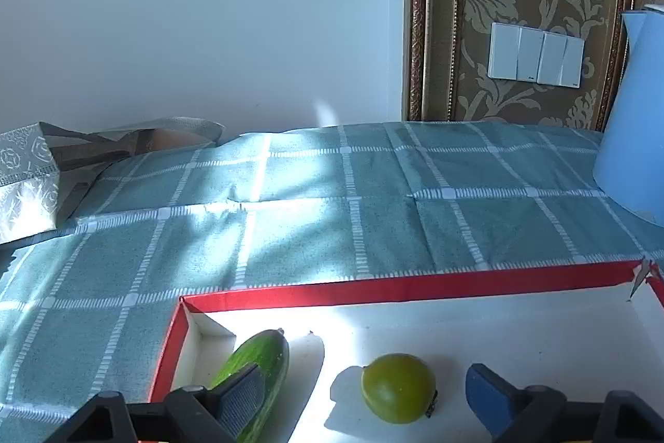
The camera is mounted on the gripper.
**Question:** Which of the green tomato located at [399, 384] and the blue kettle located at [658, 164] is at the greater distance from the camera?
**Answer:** The blue kettle

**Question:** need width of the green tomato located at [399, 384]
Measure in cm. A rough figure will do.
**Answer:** Approx. 3 centimetres

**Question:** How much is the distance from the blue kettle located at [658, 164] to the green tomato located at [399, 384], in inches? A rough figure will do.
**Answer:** Approx. 14 inches

